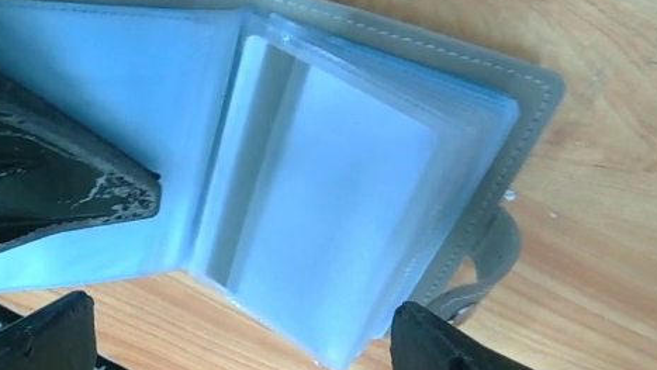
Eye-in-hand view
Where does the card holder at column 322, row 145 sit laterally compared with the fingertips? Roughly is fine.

I need to move sideways to line up with the card holder at column 322, row 145, and the move is 2 cm to the right.

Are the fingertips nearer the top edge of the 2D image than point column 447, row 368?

Yes.

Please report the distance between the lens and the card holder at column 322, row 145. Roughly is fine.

Seen from the camera, the card holder at column 322, row 145 lies at a depth of 15 cm.

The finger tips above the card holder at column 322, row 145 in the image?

No.

